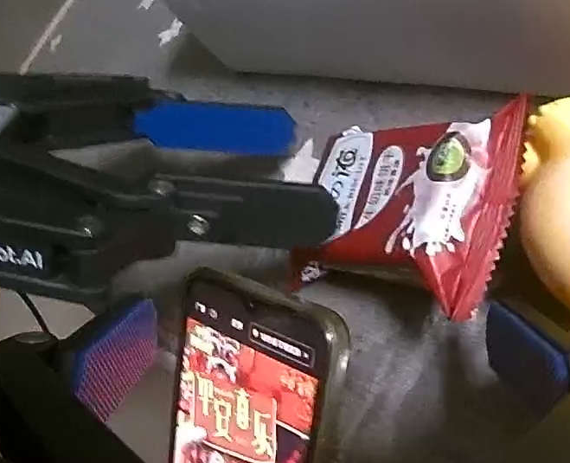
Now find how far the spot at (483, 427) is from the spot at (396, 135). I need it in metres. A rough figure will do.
~0.09 m
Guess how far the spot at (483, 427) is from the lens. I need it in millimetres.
~174 mm
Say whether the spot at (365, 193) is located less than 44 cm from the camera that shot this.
Yes
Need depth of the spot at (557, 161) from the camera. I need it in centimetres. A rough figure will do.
~15 cm
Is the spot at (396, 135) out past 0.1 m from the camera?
Yes
